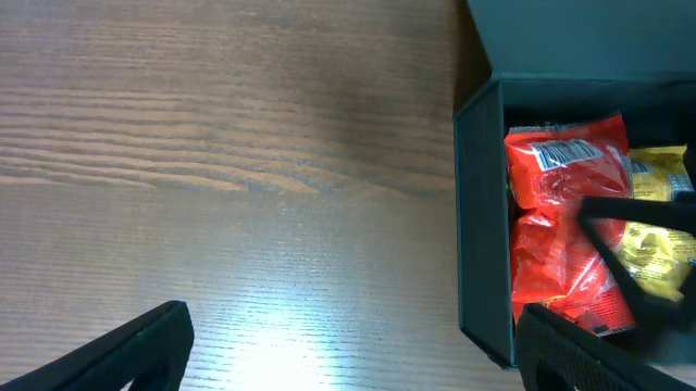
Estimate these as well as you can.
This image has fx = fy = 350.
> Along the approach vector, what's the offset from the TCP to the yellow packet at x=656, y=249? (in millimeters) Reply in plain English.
Depth-wise, along the approach, the yellow packet at x=656, y=249 lies in front of the fingers by 144 mm.
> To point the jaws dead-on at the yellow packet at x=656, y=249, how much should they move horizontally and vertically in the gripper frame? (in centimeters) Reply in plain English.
Aligning the claw with the yellow packet at x=656, y=249 in the gripper frame takes 22.5 cm to the right and 7.6 cm down.
